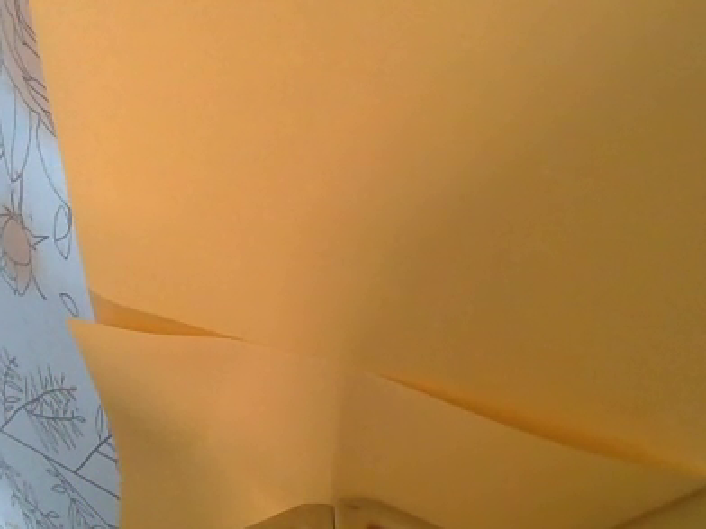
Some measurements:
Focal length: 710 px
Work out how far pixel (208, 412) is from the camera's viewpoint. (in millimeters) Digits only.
102
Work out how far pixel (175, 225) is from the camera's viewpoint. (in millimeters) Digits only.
97
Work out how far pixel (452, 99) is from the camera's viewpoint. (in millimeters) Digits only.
65
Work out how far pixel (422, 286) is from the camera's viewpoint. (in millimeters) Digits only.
73
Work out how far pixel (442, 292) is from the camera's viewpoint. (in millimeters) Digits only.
71
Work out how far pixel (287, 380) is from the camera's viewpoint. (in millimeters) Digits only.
90
